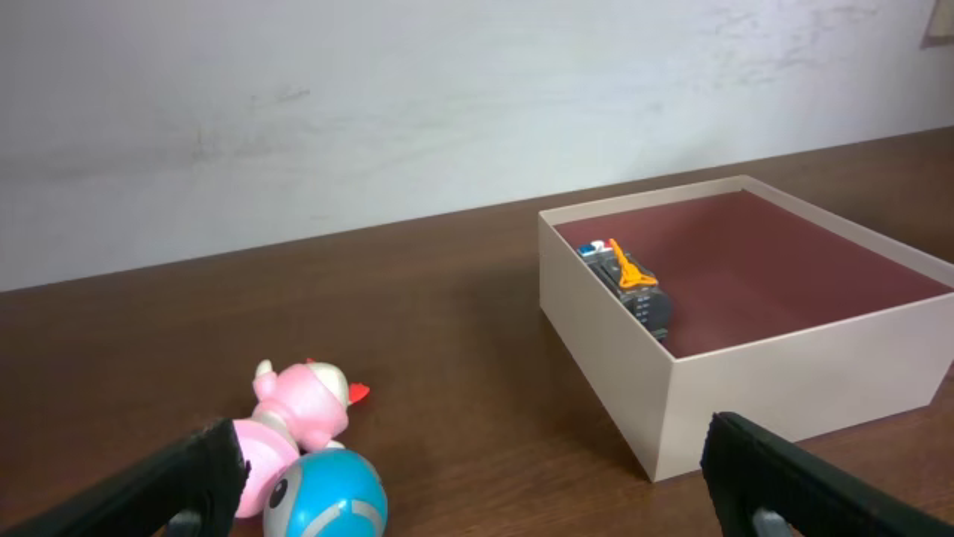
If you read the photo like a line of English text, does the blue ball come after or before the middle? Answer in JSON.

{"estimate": "before"}

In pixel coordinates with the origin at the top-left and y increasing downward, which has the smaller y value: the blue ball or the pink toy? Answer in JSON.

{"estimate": "the pink toy"}

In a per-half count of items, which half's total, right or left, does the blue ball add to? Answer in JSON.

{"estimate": "left"}

